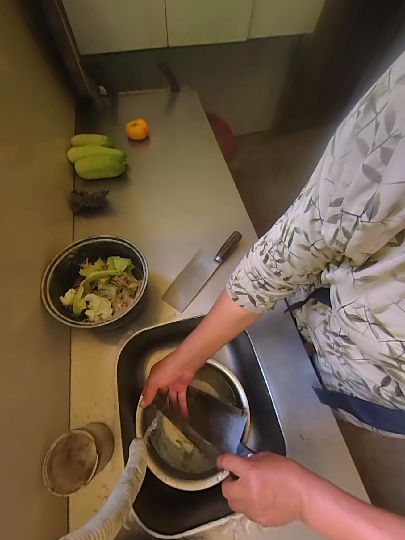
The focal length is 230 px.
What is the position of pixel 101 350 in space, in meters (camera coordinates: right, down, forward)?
(-0.226, 0.178, 0.511)

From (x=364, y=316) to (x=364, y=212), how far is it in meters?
0.11

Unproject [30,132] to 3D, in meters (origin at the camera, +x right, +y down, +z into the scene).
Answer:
(-0.803, -0.642, 1.069)

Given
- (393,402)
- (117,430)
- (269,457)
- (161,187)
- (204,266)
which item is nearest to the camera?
(393,402)

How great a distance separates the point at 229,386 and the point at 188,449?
0.17 meters

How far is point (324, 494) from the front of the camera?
305 millimetres

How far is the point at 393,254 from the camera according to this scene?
196mm

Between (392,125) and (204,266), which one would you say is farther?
(204,266)

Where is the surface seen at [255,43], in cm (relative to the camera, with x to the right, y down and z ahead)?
(27.7, -117.7, 119.3)

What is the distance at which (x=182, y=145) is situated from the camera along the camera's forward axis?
813 millimetres

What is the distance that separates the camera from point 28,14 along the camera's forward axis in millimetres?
641

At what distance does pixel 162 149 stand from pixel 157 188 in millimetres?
150

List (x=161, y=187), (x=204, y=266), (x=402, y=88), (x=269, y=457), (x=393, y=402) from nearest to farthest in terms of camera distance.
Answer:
(x=402, y=88) < (x=393, y=402) < (x=269, y=457) < (x=204, y=266) < (x=161, y=187)

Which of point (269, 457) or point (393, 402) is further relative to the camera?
point (269, 457)

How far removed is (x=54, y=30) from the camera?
0.67 m

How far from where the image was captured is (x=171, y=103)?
3.367 feet

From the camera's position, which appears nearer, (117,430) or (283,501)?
(283,501)

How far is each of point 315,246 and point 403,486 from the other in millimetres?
1487

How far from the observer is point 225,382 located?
0.59 meters

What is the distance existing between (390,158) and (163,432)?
645 millimetres

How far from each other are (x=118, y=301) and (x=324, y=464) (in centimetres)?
55.5

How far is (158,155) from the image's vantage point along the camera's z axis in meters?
0.85

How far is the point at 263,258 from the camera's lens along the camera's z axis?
0.35 m
